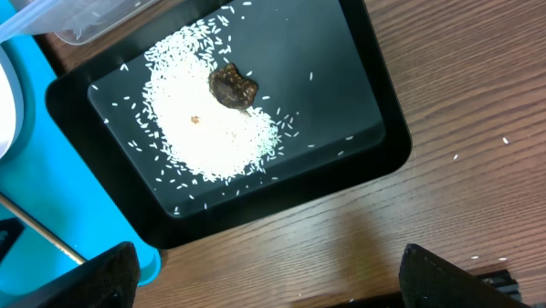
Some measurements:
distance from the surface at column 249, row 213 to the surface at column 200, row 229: 5.9 cm
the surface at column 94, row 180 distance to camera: 32.4 cm
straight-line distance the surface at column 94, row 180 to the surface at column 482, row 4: 39.9 cm
